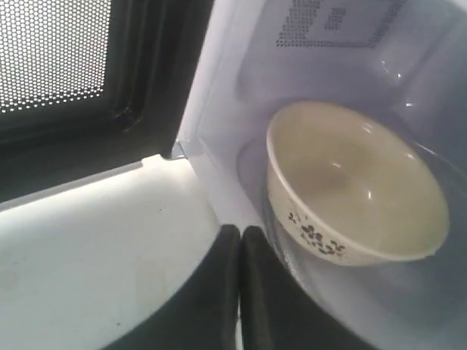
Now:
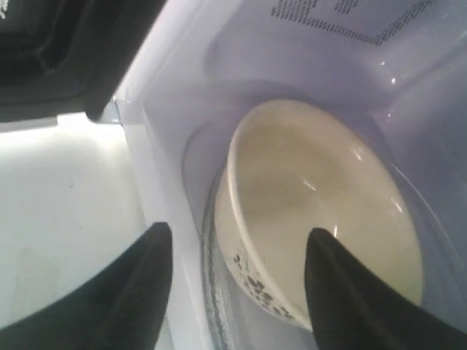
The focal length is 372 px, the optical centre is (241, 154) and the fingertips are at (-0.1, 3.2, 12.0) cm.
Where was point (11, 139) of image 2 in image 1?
[114, 181]
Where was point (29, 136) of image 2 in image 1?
[125, 178]
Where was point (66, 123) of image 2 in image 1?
[148, 164]
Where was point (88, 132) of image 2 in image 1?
[164, 168]
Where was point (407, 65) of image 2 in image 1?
[403, 58]
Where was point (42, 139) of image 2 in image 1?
[133, 179]
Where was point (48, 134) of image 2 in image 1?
[137, 175]
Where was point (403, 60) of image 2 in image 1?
[398, 55]
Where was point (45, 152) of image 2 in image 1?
[138, 187]
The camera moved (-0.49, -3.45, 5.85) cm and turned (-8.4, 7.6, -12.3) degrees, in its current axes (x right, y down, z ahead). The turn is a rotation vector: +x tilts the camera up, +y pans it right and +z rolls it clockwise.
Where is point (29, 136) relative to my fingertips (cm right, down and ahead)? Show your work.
In image 1: (125, 178)
Lens distortion: small
Corrected for the turn = (125, 178) rotated by (8.4, -7.6, 12.3) degrees = (71, 91)
Disparity in y = 91 - 136 = -45 px
Pixels from centre = 91 - 154 = -63 px
Depth = (focal length * move down - pixels from centre * move ahead) / disparity = (372 * (-3.45) - (-63) * 5.85) / (-45) = (-1283.4 - (-368.55)) / (-45) = -914.85 / (-45) = 20.3 cm
Right of the camera: about -11.4 cm
Down from the camera: about -0.9 cm
Offset = (right, down, depth) - fingertips = (-11.4, -0.9, 20.3) - (-0.1, 3.2, 12.0) = (-11.3, -4.1, 8.3) cm
Between the fingers? no
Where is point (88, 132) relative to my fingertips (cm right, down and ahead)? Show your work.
In image 1: (164, 168)
Lens distortion: small
Corrected for the turn = (164, 168) rotated by (8.4, -7.6, 12.3) degrees = (115, 90)
Disparity in y = 90 - 132 = -42 px
Pixels from centre = 90 - 154 = -64 px
Depth = (focal length * move down - pixels from centre * move ahead) / disparity = (372 * (-3.45) - (-64) * 5.85) / (-42) = (-1283.4 - (-374.4)) / (-42) = -909 / (-42) = 21.6 cm
Right of the camera = (x - centre x) * depth / focal length = (88 - 241) * 21.6 / 372 = -8.9 cm
Down from the camera = (y - centre y) * depth / focal length = (132 - 154) * 21.6 / 372 = -1.3 cm
Offset = (right, down, depth) - fingertips = (-8.9, -1.3, 21.6) - (-0.1, 3.2, 12.0) = (-8.8, -4.5, 9.6) cm
Between the fingers? no
